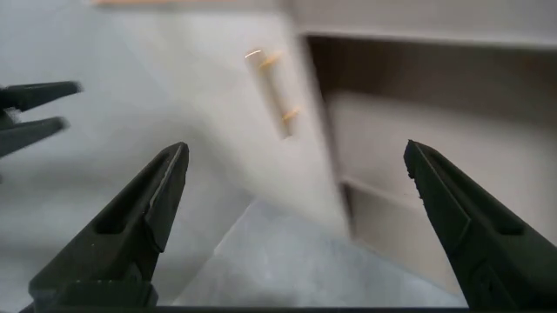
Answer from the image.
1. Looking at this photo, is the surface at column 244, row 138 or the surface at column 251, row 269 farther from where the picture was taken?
surface at column 251, row 269
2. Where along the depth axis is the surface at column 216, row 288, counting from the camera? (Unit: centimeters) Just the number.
94.6
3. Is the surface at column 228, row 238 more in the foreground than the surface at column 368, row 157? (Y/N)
N
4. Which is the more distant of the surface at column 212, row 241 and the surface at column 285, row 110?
surface at column 212, row 241
